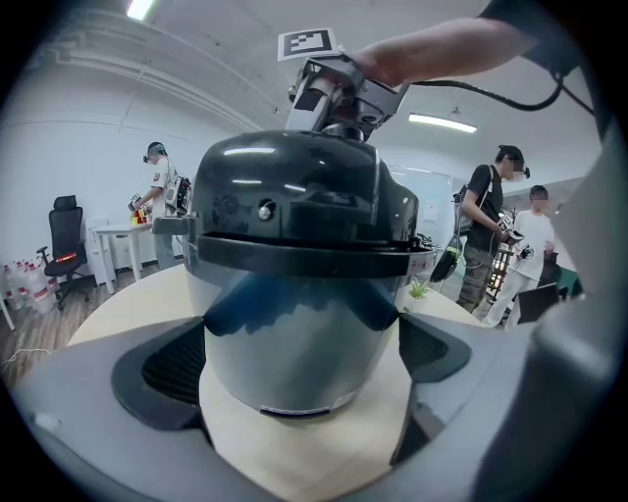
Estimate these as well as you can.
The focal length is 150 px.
Depth ordering question: the spot at (353, 116) in front of the spot at (197, 147) relative to the camera?
Answer:
yes
What distance is the spot at (228, 306) from the camera at in metres? Leave out the unit.
Answer:
0.07
What is the depth value of the spot at (225, 123) in metres? Leave out the unit.
Answer:
2.41
Estimate depth: the spot at (429, 179). (in metres) Leave out the unit.
Answer:
2.86
the depth at the spot at (191, 154) in metres? Leave out the unit.
Answer:
2.04
Please tell me the depth of the spot at (381, 134) as seen from the camera. (in metres) Leave out the unit.
Answer:
3.09
Can you estimate how far the spot at (429, 179) is from the spot at (381, 134) in metres? Leave out the unit.
Answer:
1.69
